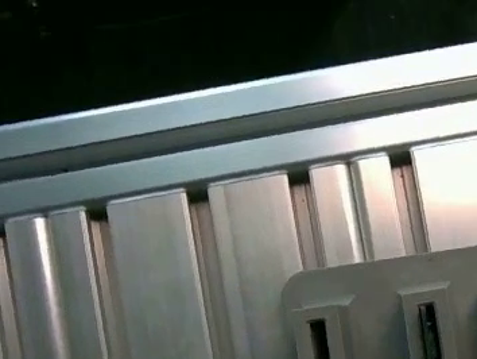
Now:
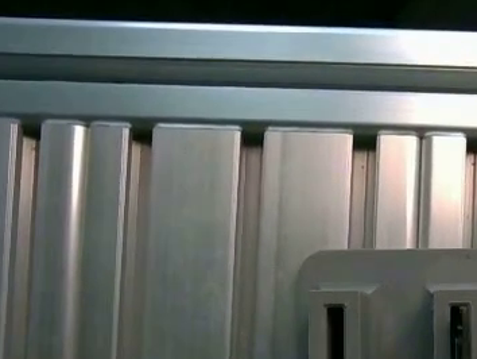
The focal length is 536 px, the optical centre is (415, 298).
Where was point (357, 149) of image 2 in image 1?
[294, 185]
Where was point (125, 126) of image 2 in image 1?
[81, 209]
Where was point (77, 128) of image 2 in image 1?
[37, 221]
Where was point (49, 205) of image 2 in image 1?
[27, 294]
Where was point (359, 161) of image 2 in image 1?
[298, 196]
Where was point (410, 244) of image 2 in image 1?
[361, 260]
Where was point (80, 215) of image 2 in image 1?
[57, 297]
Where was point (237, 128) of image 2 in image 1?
[182, 190]
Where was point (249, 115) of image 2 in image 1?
[192, 176]
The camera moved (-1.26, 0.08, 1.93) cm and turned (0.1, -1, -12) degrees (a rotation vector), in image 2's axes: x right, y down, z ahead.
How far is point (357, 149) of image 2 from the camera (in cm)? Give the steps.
Same point in image 1: (294, 185)
Lens distortion: small
Corrected for the turn = (294, 185) rotated by (-0.1, 1, 12) degrees = (330, 165)
Shift in x = 330 − 357 = -27 px
Pixels from centre = 330 − 415 = -85 px
Depth = (focal length × move right − pixels from centre × move ahead) / shift = (536 × (-1.26) − (-85) × 1.93) / (-27) = (-675.36 − (-164.05)) / (-27) = -511.31 / (-27) = 18.9 cm
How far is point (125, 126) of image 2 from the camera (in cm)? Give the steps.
Same point in image 1: (81, 209)
Lens distortion: too large to triangulate
Depth ≈ 18.4 cm
